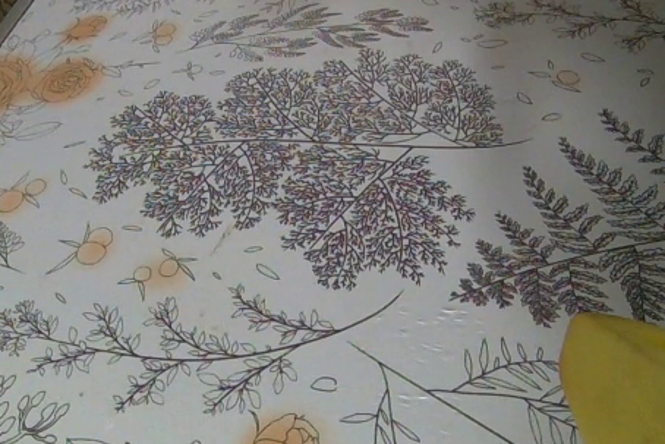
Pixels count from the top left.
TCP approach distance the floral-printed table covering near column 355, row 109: 13 centimetres.
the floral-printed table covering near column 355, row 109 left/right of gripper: Right.
